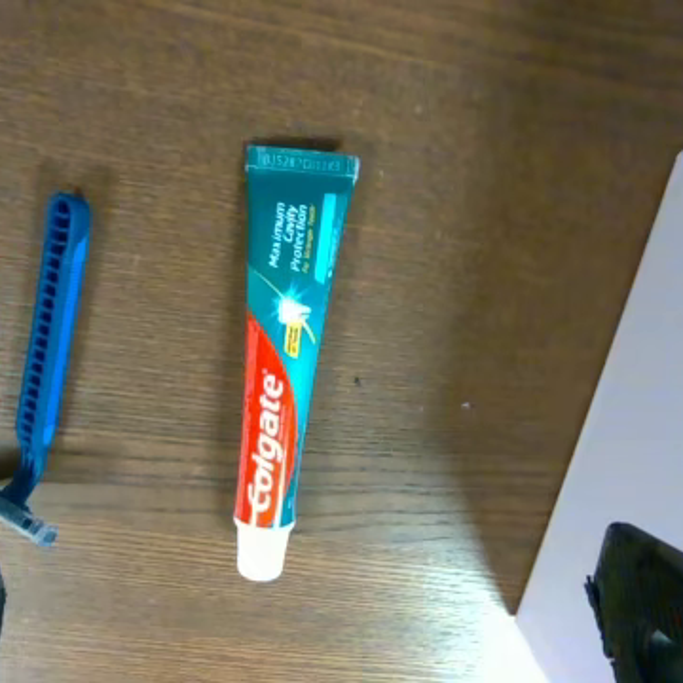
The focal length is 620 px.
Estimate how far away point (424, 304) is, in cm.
21.2
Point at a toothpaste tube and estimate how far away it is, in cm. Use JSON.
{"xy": [298, 181], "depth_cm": 19.0}
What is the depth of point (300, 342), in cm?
19.4
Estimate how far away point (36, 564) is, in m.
0.231
